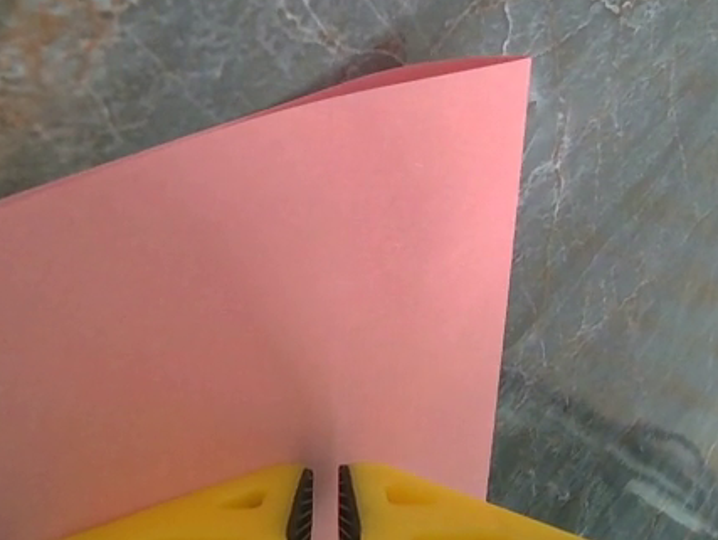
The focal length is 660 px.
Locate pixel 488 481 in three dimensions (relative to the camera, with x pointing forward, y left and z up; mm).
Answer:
(140, -27, -44)

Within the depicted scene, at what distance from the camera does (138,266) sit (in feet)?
0.198

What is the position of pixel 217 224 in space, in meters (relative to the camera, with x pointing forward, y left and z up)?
(0.065, 0.014, 0.005)

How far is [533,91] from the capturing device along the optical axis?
99 millimetres

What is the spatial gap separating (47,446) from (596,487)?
6.72 inches

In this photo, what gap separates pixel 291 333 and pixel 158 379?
17 millimetres

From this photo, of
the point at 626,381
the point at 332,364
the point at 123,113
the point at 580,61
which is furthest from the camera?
the point at 626,381

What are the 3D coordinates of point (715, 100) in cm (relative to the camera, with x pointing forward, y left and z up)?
(15.1, -7.9, 3.8)

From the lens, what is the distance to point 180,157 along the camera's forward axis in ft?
0.196

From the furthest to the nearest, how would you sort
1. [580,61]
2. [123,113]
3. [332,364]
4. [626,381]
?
1. [626,381]
2. [580,61]
3. [332,364]
4. [123,113]

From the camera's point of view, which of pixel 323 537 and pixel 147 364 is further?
pixel 323 537

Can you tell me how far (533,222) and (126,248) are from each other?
75 millimetres

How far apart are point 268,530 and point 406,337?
0.112 ft

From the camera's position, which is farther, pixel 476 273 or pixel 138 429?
pixel 476 273

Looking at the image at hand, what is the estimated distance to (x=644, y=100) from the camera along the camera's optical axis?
0.126 m

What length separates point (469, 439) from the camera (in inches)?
4.69

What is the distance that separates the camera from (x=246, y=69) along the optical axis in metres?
0.063

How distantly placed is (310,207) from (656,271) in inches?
4.73

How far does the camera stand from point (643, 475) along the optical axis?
0.228 m

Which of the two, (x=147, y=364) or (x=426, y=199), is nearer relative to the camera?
(x=147, y=364)

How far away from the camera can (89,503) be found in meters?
0.067

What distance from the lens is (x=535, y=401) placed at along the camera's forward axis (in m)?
0.142
